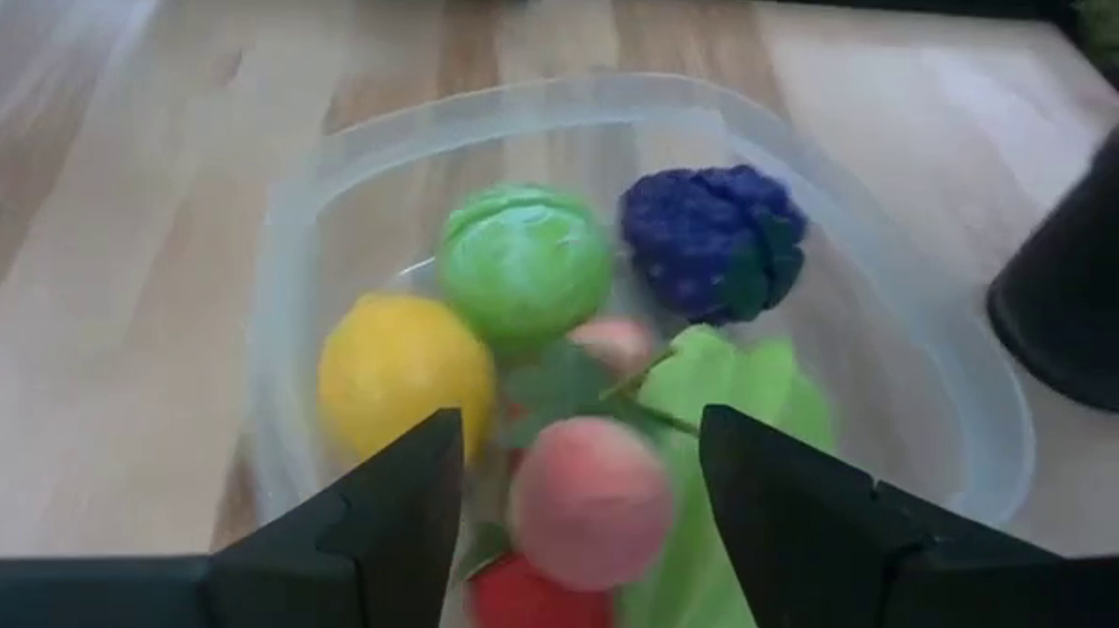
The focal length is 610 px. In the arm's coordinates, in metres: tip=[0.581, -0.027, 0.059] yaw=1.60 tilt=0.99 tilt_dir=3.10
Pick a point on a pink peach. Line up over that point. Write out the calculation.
Pink peach: pixel (588, 502)
Going straight down, the gripper lands at: (571, 462)
Offset right in the picture: about 0.004 m
Offset up in the picture: about -0.008 m
Picture right, in the arm's axes = (cos(yaw), sin(yaw)) = (cos(1.60), sin(1.60)) = (-0.029, 1.000)
Picture up, in the arm's axes = (-sin(yaw), cos(yaw)) = (-1.000, -0.029)
Move = offset right * picture right + offset up * picture up = 0.004 * (-0.029, 1.000) + (-0.008) * (-1.000, -0.029) = (0.008, 0.004) m
Target = tip + move = (0.581, -0.027) + (0.008, 0.004) = (0.589, -0.023) m
Length of the move = sqrt(0.008^2 + 0.004^2) = 0.009 m
Lined up to begin with (within 0.02 m)? 0.009 < 0.02, so yes
